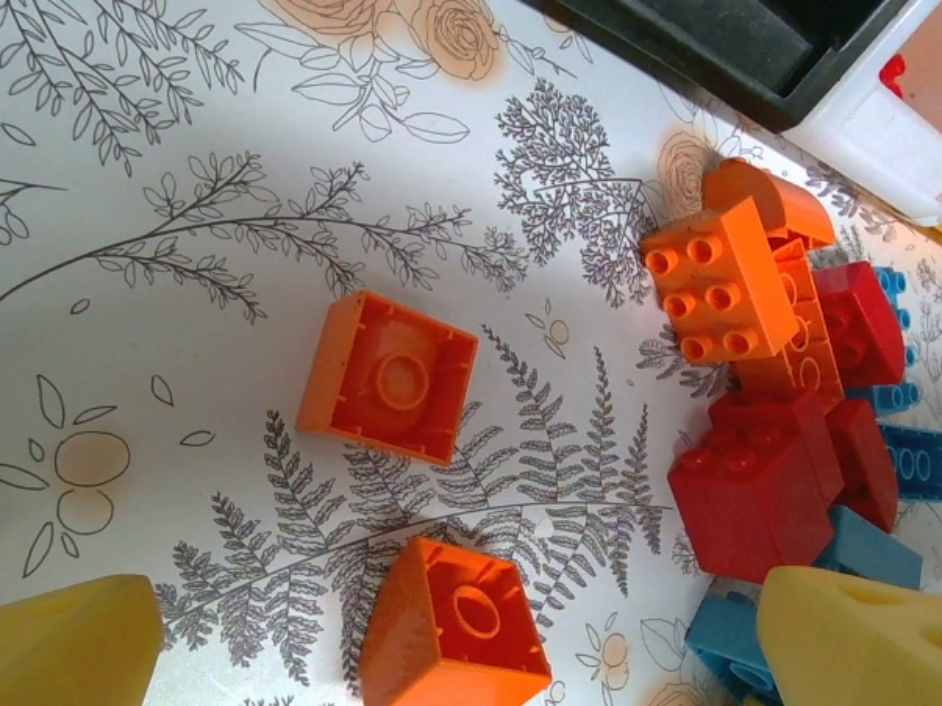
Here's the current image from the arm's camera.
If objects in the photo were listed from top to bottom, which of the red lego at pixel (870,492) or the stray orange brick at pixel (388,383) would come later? The red lego.
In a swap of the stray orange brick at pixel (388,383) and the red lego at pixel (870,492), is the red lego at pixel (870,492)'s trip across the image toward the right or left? Left.
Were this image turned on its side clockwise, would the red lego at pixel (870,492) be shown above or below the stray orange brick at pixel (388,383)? Below.
